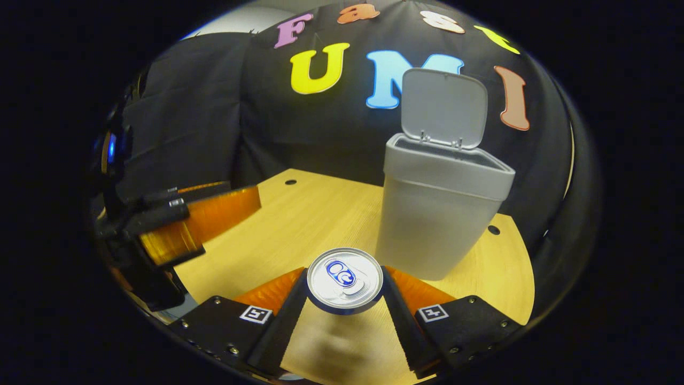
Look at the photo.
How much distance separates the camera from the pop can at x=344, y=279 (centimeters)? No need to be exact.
I'd say 12 centimeters.

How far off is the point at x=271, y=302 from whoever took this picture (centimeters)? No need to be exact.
I'd estimate 8 centimeters.

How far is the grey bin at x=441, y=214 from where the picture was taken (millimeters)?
It's 220 millimeters away.

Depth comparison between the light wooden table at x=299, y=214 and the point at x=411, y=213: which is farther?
It would be the light wooden table at x=299, y=214.

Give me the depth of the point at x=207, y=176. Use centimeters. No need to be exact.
Maybe 76 centimeters.

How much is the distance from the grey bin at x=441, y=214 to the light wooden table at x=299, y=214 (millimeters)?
I'd say 413 millimeters.

